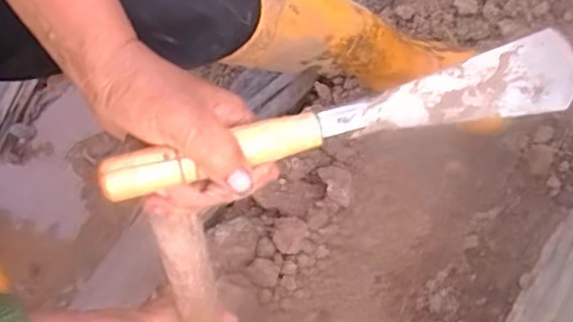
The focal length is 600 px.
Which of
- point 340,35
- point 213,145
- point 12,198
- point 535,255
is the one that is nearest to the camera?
point 213,145

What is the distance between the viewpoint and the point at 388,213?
745 mm

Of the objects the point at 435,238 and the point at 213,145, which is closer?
the point at 213,145

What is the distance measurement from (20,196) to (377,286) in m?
0.74

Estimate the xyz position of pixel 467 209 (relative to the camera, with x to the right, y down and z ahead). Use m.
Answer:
(0.217, 0.058, 0.717)

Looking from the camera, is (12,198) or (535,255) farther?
(12,198)

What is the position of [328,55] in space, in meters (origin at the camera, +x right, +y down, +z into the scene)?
(0.044, -0.111, 0.633)

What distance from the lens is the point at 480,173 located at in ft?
2.35

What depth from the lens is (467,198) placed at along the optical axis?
28.34 inches

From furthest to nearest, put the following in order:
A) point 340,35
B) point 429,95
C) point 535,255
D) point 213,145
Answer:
point 535,255 > point 340,35 > point 429,95 > point 213,145

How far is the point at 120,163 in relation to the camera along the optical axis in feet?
1.03

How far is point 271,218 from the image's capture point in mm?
759

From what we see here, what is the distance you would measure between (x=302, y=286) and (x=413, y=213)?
0.531 feet

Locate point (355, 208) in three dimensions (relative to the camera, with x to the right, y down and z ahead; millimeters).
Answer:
(87, 60, 756)

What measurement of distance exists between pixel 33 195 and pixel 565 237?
91.1 cm

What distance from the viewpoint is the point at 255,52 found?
0.57 m

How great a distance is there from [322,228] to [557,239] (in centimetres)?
27.3

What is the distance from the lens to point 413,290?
0.70 m

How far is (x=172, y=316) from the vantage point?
46.4 centimetres

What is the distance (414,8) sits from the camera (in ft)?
2.84

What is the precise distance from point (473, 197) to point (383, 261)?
0.13m

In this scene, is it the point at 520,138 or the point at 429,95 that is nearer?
the point at 429,95
